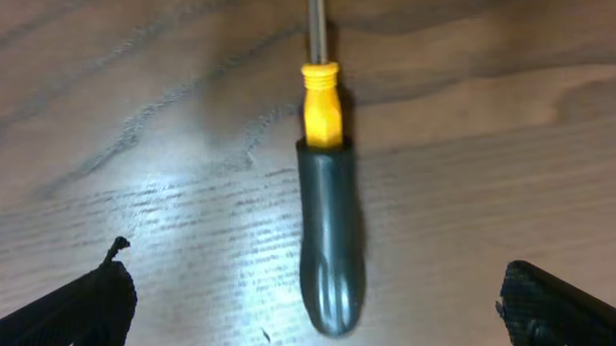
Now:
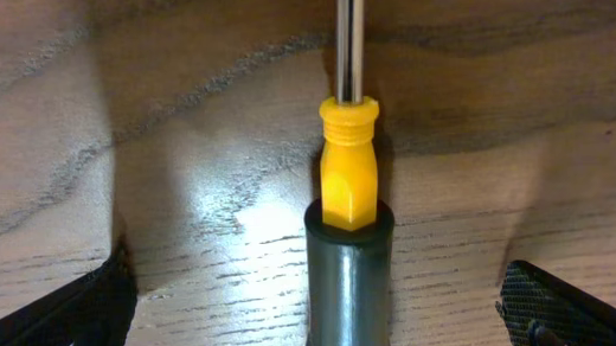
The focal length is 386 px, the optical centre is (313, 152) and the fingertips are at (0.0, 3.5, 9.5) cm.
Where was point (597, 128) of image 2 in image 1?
[486, 81]
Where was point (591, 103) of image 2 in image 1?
[479, 64]
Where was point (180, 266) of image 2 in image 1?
[209, 196]
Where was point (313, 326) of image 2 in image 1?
[305, 229]
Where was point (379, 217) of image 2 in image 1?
[345, 140]
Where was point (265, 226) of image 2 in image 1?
[269, 162]
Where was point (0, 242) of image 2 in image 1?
[85, 181]
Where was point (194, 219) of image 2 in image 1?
[219, 159]
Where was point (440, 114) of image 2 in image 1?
[382, 74]
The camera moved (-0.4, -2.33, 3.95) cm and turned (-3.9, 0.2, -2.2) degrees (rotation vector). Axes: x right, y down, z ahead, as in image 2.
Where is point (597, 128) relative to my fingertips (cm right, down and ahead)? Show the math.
In image 1: (486, 81)
Lens distortion: small
Without the rotation = (486, 81) rotated by (3.9, -0.2, 2.2) degrees = (490, 60)
Shift in x = 490 - 597 = -107 px
Pixels from centre = 490 - 313 = 177 px
Depth = (focal length * move right - pixels from centre * move ahead) / shift = (386 * (-0.4) - 177 * 3.95) / (-107) = (-154.4 - 699.15) / (-107) = -853.55 / (-107) = 8.0 cm
Right of the camera = (x - centre x) * depth / focal length = (597 - 313) * 8.0 / 386 = 5.9 cm
Down from the camera = (y - centre y) * depth / focal length = (128 - 152) * 8.0 / 386 = -0.5 cm
From the fingertips = (right, down, depth) - fingertips = (5.9, -0.5, 8.0) - (0.0, 3.5, 9.5) = (5.9, -4.0, -1.5) cm
Is that point where the fingertips would close? no
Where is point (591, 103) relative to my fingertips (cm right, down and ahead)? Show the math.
In image 1: (479, 64)
Lens distortion: small
Without the rotation = (479, 64) rotated by (3.9, -0.2, 2.2) degrees = (484, 43)
Shift in x = 484 - 591 = -107 px
Pixels from centre = 484 - 313 = 171 px
Depth = (focal length * move right - pixels from centre * move ahead) / shift = (386 * (-0.4) - 171 * 3.95) / (-107) = (-154.4 - 675.45) / (-107) = -829.85 / (-107) = 7.8 cm
Right of the camera = (x - centre x) * depth / focal length = (591 - 313) * 7.8 / 386 = 5.6 cm
Down from the camera = (y - centre y) * depth / focal length = (103 - 152) * 7.8 / 386 = -1.0 cm
From the fingertips = (right, down, depth) - fingertips = (5.6, -1.0, 7.8) - (0.0, 3.5, 9.5) = (5.6, -4.5, -1.7) cm
Is that point where the fingertips would close? no
